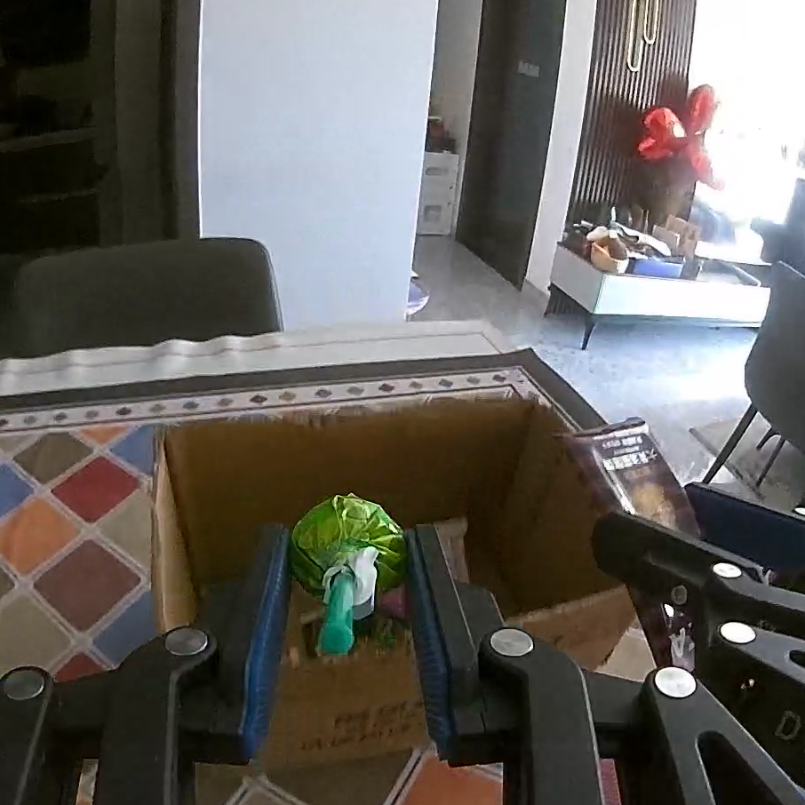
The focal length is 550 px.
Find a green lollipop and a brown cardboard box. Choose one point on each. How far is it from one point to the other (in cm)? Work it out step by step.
Green lollipop: at (346, 549), depth ≈ 10.8 cm
Brown cardboard box: at (489, 461), depth ≈ 34.4 cm
Offset across the image ≈ 9.2 cm
Depth offset = 34.4 - 10.8 = 23.6 cm
Total distance = sqrt(offset across the image^2 + depth offset^2) = sqrt(9.2^2 + 23.6^2) = 25.3 cm
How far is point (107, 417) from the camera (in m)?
0.53
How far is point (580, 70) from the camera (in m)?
2.03
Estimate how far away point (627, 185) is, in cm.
230.2
